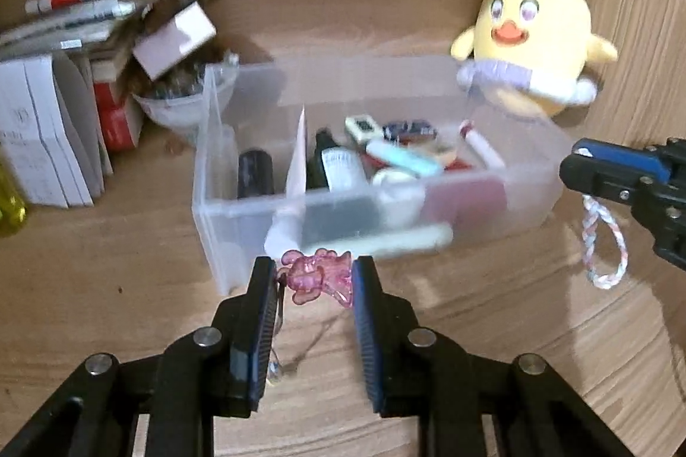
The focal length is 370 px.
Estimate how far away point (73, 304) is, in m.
0.20
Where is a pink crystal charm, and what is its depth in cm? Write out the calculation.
Location: (319, 277)
Endpoints: (314, 300), (317, 249)
Size in the image = √((317 − 314)² + (300 − 249)²) = 51 px
Physical size ≈ 1.9 cm
Depth = focal length × physical size ÷ size in the image = 370 × 1.9 ÷ 51 = 13.8 cm
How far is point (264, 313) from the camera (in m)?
0.09
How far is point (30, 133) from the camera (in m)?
0.21
